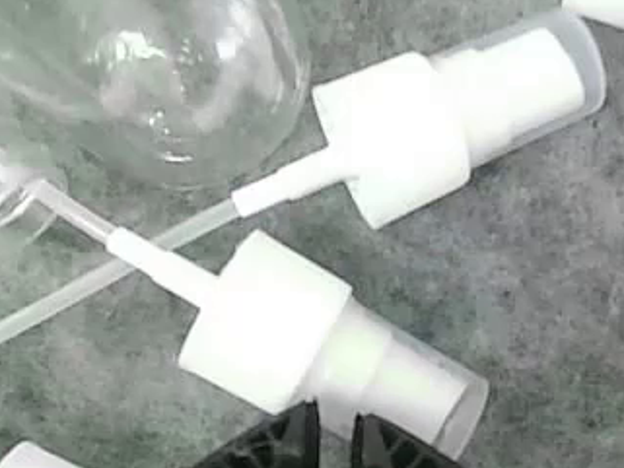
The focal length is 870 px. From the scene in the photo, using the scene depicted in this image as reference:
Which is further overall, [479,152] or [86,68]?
[86,68]

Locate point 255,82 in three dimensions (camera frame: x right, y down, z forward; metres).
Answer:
(-0.010, -0.026, 0.156)

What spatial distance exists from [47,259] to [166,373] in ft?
0.092

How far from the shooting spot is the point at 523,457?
0.137 metres

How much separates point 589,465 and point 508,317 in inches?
1.08

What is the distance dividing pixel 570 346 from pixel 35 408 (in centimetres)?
8.8

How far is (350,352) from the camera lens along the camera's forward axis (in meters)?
0.127

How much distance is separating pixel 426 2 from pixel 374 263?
4.7 cm

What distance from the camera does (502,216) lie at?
0.147 m

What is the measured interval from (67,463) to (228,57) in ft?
0.239

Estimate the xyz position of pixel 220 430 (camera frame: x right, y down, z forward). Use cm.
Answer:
(-1.5, 3.2, 14.3)

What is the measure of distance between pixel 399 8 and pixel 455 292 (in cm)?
5.1

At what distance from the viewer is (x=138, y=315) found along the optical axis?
14.9 cm

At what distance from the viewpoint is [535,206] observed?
0.480ft

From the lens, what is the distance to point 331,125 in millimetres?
137

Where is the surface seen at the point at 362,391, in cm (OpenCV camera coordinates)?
(0.7, 2.3, 12.7)

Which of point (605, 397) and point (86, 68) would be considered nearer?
point (605, 397)

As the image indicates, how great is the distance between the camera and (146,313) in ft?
0.487

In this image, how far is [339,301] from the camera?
0.128 m

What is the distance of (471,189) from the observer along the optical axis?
0.487ft
